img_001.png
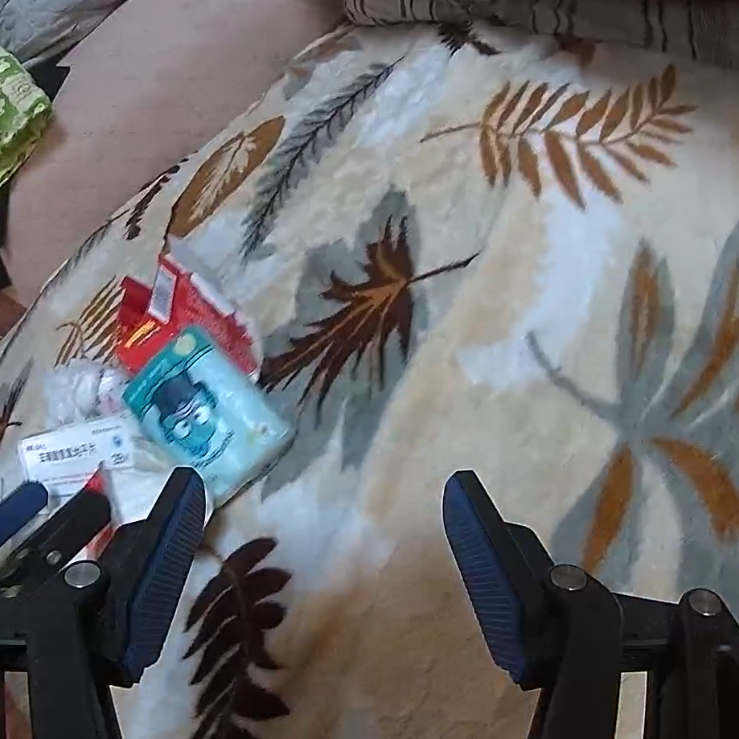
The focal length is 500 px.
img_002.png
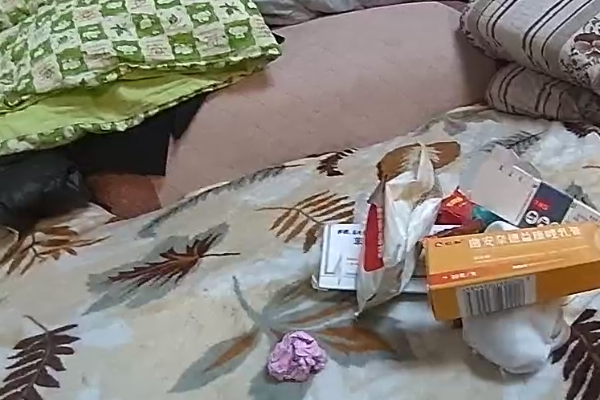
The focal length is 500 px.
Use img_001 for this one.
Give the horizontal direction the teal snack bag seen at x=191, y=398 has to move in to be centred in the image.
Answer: right
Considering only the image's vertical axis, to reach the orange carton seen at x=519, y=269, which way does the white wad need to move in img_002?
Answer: up
